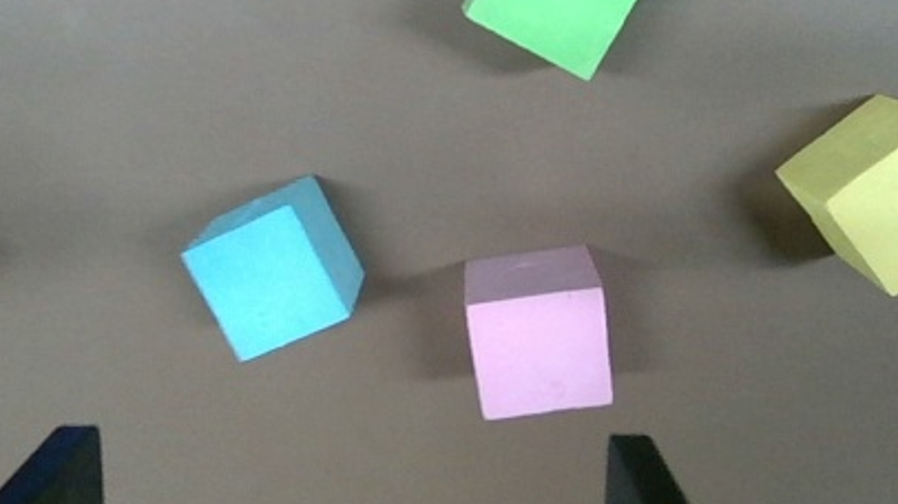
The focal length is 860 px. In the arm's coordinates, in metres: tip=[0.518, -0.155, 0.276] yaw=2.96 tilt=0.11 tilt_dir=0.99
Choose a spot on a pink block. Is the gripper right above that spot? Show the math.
Pink block: pixel (536, 332)
Spot straight below the gripper: (413, 168)
Error right in the image: about 0.058 m
Error up in the image: about -0.066 m
Image right, in the arm's axes = (cos(yaw), sin(yaw)) = (cos(2.96), sin(2.96)) = (-0.984, 0.181)
Image up, in the arm's axes = (-sin(yaw), cos(yaw)) = (-0.181, -0.984)
Move = error right * image right + error up * image up = 0.058 * (-0.984, 0.181) + (-0.066) * (-0.181, -0.984) = (-0.045, 0.075) m
Goal = tip + move = (0.518, -0.155) + (-0.045, 0.075) = (0.473, -0.080) m
Distance to move = sqrt((-0.045)^2 + 0.075^2) = 0.087 m
Lined up (within 0.02 m)? 0.087 >= 0.02, so no
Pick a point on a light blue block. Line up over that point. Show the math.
Light blue block: pixel (273, 266)
Spot straight below the gripper: (413, 168)
Error right in the image: about -0.064 m
Error up in the image: about -0.033 m
Image right, in the arm's axes = (cos(yaw), sin(yaw)) = (cos(2.96), sin(2.96)) = (-0.984, 0.181)
Image up, in the arm's axes = (-sin(yaw), cos(yaw)) = (-0.181, -0.984)
Move = error right * image right + error up * image up = -0.064 * (-0.984, 0.181) + (-0.033) * (-0.181, -0.984) = (0.069, 0.021) m
Goal = tip + move = (0.518, -0.155) + (0.069, 0.021) = (0.587, -0.134) m
Distance to move = sqrt(0.069^2 + 0.021^2) = 0.072 m
Already lined up (within 0.02 m)? 0.072 >= 0.02, so no
